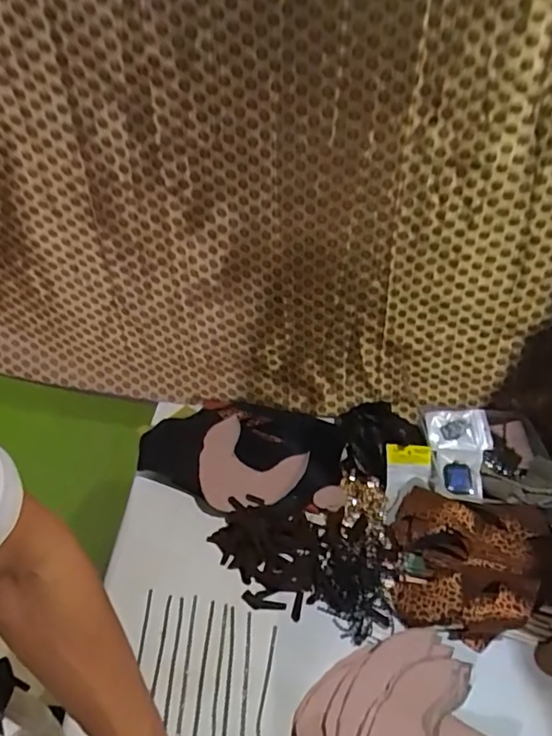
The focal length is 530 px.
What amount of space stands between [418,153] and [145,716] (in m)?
0.744

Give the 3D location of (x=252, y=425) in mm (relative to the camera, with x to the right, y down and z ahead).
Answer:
(-40, 98, 915)

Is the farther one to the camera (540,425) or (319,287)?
(540,425)

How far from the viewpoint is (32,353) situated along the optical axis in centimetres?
106.2

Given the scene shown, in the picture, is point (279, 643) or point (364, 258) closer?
point (279, 643)

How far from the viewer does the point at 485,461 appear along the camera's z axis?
86.3 centimetres

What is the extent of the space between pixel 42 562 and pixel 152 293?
0.656 meters

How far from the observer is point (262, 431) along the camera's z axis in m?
0.908

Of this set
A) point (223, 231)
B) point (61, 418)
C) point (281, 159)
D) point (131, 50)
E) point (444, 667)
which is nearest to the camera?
point (444, 667)

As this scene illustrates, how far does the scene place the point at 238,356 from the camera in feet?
3.364

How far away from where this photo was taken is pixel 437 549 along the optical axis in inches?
27.86

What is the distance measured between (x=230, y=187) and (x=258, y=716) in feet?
2.338

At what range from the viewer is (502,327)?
2.986 feet

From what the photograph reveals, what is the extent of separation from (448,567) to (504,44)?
0.657 meters

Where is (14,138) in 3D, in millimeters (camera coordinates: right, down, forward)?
(-382, -335, 776)

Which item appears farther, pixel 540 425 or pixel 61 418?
pixel 61 418

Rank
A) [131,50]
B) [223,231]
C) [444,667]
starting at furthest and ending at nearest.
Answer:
[223,231]
[131,50]
[444,667]

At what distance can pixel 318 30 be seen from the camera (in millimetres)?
696

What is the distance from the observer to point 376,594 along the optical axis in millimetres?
710

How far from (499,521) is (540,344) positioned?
1.181 feet

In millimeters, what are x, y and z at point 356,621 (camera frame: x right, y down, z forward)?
(103, 325, 682)

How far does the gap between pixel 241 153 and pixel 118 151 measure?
0.605 feet

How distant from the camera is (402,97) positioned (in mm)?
722
